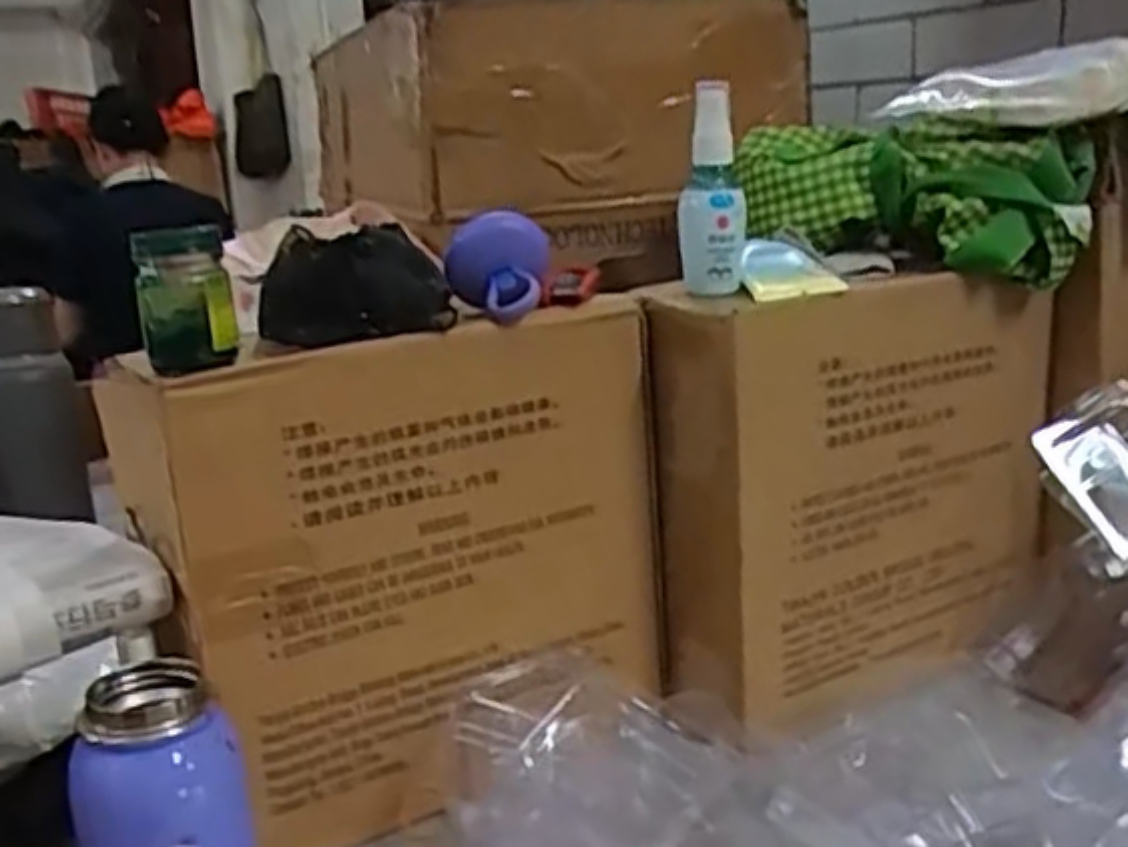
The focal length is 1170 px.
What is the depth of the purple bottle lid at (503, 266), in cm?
65.3
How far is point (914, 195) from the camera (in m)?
0.72
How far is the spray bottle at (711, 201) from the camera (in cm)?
68.1
